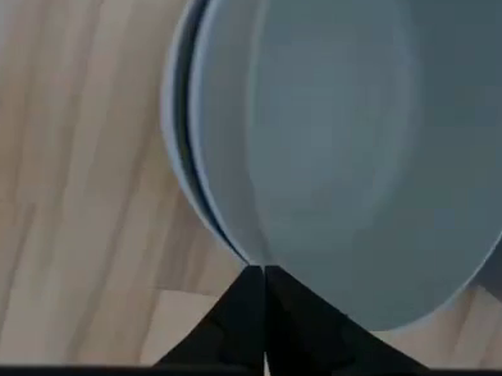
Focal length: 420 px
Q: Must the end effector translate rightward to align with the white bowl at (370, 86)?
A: yes
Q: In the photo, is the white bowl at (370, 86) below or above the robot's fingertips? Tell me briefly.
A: In the photo, the white bowl at (370, 86) is above the robot's fingertips.
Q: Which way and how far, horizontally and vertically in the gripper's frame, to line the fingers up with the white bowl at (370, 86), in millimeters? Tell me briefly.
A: Go 58 millimeters right and 47 millimeters up.
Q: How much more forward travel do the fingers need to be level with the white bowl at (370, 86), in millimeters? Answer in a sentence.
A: For the fingertips to be even with the white bowl at (370, 86), the arm must advance 118 millimeters.
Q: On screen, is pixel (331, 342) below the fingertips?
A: Yes.
